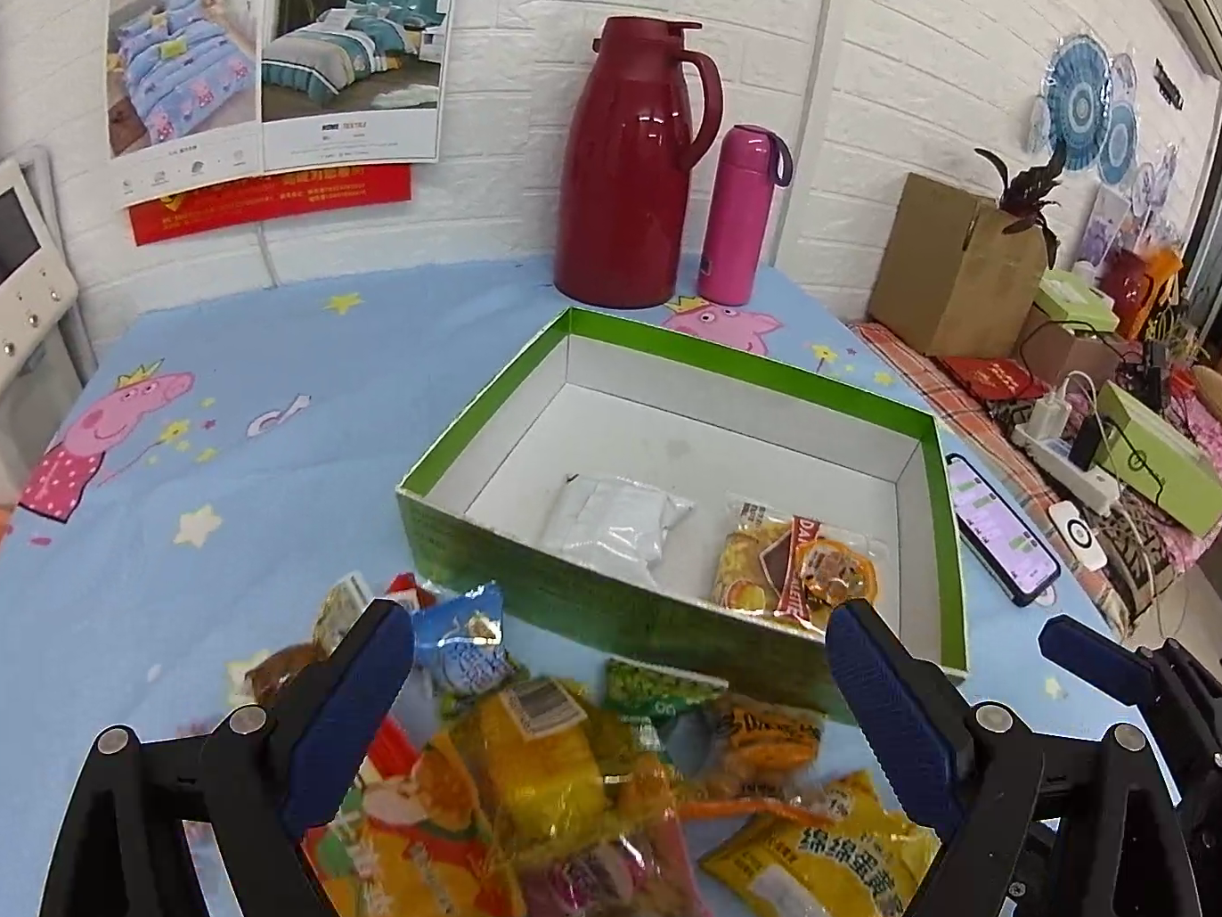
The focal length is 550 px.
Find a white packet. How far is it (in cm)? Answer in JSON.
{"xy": [618, 526], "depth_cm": 28.6}
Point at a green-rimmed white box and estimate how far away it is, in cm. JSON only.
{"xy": [476, 425], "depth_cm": 30.7}
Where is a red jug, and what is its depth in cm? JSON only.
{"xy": [636, 165], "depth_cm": 47.1}
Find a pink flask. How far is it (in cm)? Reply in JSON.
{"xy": [738, 214], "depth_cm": 52.1}
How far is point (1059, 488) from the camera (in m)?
0.53
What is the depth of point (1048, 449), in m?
0.57
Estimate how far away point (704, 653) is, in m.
0.24
